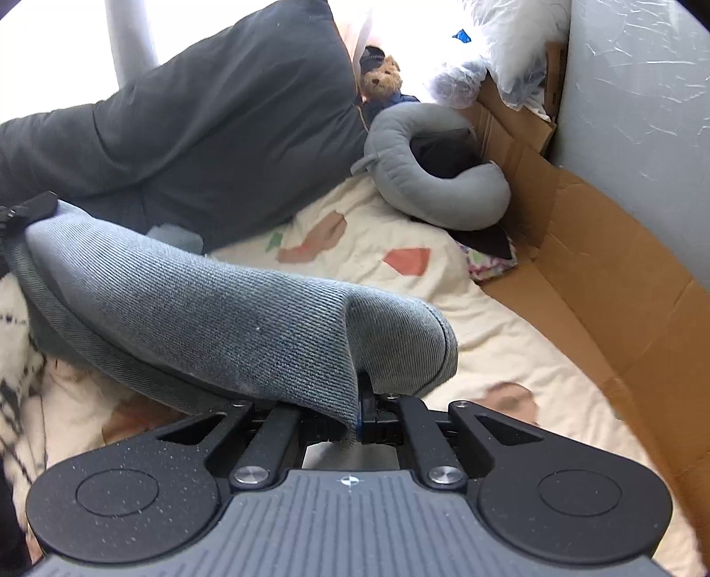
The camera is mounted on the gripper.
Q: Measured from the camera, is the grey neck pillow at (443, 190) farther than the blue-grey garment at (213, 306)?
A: Yes
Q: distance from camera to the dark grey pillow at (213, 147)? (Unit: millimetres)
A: 533
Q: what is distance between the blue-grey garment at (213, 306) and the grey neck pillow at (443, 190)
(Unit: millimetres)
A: 503
